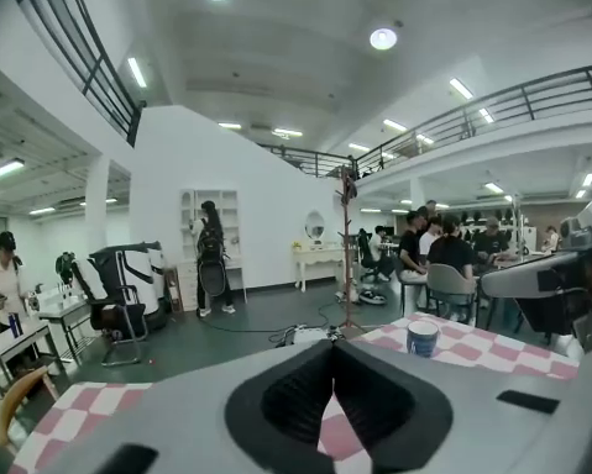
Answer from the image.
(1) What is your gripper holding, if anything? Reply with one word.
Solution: Nothing
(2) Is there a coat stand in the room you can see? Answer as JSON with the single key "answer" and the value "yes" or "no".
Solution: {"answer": "yes"}
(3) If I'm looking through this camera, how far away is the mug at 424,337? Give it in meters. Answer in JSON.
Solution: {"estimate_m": 0.32}
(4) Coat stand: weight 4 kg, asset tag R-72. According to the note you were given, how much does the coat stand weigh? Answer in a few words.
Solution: 4 kg
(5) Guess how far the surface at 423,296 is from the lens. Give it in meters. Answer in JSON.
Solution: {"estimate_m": 2.20}
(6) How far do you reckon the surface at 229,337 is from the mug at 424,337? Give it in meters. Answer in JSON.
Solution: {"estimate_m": 2.07}
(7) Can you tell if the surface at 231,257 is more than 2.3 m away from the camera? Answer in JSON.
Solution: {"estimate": true}
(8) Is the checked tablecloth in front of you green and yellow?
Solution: No, its checks are pink and white.
